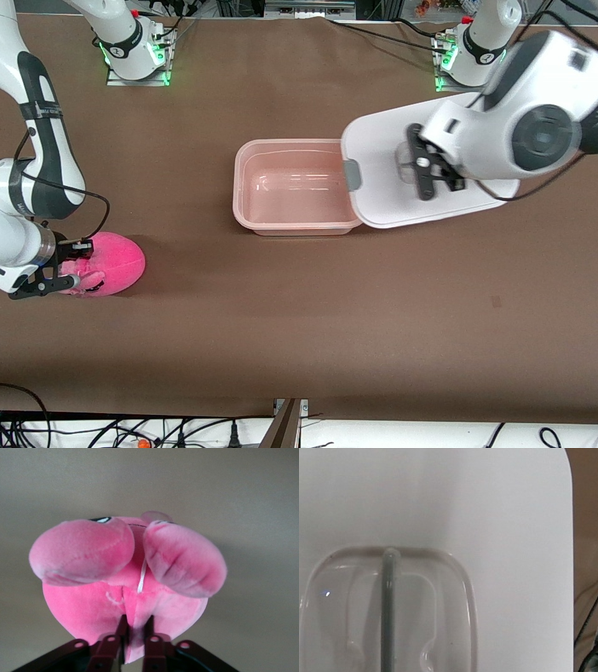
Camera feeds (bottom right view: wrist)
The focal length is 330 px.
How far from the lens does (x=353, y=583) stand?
19.3 cm

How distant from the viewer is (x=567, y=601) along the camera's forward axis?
0.733 feet

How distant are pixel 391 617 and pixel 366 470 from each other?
8.7 centimetres

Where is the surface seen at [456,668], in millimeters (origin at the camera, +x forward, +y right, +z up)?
(209, 5, -69)

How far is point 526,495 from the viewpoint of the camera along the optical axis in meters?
0.22

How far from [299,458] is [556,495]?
0.519ft

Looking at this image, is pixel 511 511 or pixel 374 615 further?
pixel 511 511

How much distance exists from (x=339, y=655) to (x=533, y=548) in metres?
0.14

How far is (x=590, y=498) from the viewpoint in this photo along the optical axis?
28.23 inches

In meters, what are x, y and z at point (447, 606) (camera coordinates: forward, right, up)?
(0.212, -0.001, -0.030)

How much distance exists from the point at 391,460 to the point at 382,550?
0.177ft

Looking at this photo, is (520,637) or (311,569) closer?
(311,569)

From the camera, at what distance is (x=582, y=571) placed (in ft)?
2.43

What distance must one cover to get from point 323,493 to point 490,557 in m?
0.11

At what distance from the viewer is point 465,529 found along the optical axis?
21.6cm

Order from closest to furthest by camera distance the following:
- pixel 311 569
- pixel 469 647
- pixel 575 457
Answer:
1. pixel 311 569
2. pixel 469 647
3. pixel 575 457

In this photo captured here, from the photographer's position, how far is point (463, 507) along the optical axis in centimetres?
21.4

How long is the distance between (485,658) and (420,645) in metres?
0.04

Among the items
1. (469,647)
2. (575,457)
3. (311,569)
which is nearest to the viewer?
(311,569)

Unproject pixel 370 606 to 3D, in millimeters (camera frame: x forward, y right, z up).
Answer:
(194, -47, -28)

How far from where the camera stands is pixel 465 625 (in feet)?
0.70

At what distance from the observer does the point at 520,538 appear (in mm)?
222

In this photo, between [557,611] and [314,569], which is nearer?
[314,569]
